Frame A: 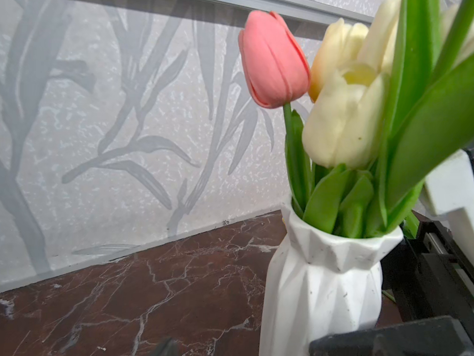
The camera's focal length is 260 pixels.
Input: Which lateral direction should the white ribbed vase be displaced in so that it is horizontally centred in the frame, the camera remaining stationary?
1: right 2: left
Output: 2
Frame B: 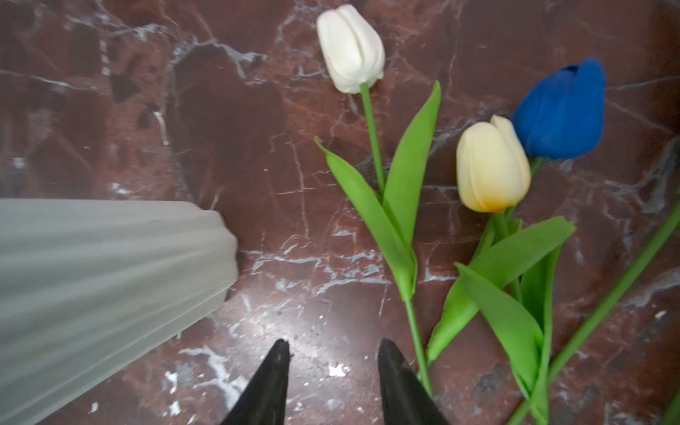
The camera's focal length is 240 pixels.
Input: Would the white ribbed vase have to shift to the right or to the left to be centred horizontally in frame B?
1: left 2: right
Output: 2
